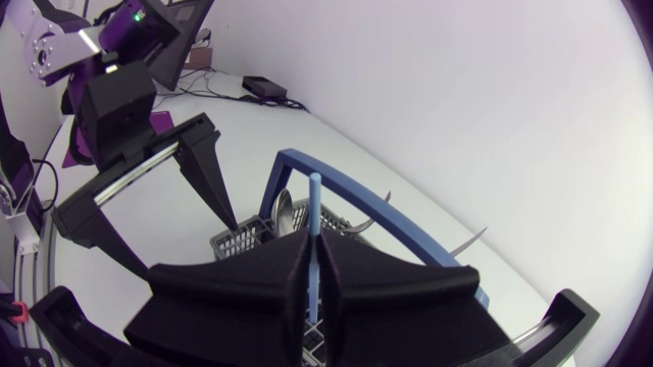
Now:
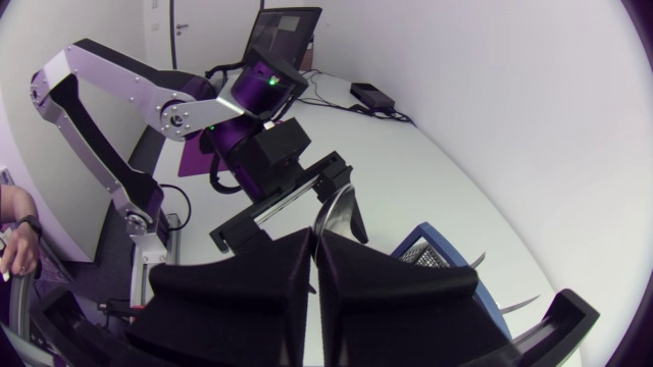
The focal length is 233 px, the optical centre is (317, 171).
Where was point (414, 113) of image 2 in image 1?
[307, 101]
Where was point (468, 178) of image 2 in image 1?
[368, 155]
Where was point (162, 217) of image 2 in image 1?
[34, 197]
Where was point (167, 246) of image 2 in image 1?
[40, 233]
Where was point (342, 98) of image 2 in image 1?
[233, 90]
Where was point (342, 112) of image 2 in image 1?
[231, 102]
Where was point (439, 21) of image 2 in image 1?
[334, 7]
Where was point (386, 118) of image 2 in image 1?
[277, 106]
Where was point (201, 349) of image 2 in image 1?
on the gripper
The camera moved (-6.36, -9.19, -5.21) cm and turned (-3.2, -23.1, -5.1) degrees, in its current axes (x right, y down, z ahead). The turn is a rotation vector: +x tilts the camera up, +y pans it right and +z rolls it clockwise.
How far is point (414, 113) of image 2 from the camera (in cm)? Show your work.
Same point in image 1: (307, 101)
Lens distortion: too large to triangulate
Depth by eye ~ 94.2 cm
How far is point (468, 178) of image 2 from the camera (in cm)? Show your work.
Same point in image 1: (368, 155)
Lens distortion: too large to triangulate
Depth by eye ~ 69.2 cm
